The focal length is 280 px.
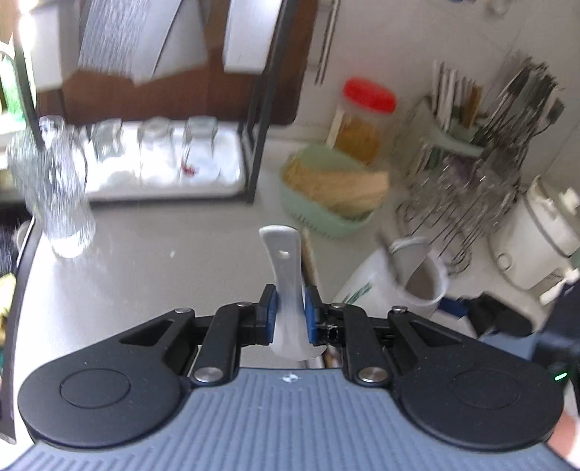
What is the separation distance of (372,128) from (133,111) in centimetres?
36.8

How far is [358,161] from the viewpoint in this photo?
45.5 centimetres

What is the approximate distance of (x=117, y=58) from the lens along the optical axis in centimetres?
20.3

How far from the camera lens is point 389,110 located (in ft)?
1.291

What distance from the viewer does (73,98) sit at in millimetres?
266

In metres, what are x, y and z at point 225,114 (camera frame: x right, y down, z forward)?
(-0.093, -0.173, 0.368)

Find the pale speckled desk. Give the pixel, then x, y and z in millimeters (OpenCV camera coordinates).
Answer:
(151, 276), at (-164, 50, 300)

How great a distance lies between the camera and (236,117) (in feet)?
1.225

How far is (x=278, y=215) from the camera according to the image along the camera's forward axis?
1.323ft

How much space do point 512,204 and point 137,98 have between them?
70.2 centimetres

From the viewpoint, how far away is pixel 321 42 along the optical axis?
0.336 m

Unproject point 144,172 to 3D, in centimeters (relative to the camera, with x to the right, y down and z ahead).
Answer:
(-21.8, -9.3, 37.2)

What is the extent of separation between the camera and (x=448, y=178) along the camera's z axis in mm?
372

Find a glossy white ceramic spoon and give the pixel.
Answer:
[287, 276]

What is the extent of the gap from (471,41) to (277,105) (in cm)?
43.1

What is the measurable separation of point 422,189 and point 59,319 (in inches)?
20.99

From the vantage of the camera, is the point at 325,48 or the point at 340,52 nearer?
the point at 325,48

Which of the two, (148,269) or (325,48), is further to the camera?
(325,48)

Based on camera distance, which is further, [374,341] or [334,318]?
[334,318]
